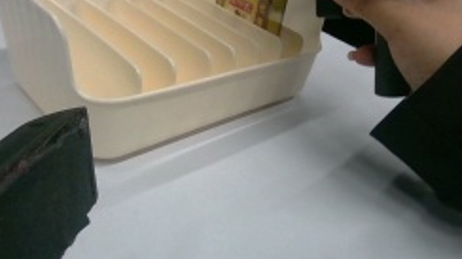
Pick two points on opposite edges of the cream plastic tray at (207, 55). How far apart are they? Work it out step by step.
Actual span ≈ 22.5 cm
Opposite edges: (10, 54), (315, 54)
Span in pixels = 315 - 10 = 305 px
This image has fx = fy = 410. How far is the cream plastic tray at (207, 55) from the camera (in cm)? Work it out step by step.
Distance from the camera = focal length × actual span / span in pixels = 410 × 22.5 / 305 = 30.2 cm
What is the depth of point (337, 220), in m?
0.26
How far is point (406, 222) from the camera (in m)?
0.27
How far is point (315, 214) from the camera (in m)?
0.26
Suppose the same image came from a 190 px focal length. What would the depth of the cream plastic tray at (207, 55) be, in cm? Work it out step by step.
Distance from the camera = focal length × actual span / span in pixels = 190 × 22.5 / 305 = 14.0 cm
